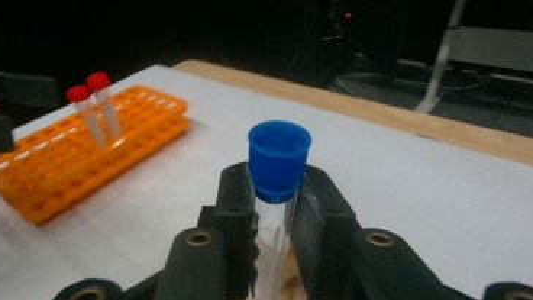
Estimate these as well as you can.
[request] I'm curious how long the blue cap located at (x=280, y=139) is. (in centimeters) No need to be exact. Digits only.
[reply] 2
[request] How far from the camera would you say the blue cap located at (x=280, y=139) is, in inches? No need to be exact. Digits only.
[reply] 3
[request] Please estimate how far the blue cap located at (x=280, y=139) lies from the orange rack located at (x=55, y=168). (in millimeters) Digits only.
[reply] 349
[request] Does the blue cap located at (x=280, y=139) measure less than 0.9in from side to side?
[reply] Yes.
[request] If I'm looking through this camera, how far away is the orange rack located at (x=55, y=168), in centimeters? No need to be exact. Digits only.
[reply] 35
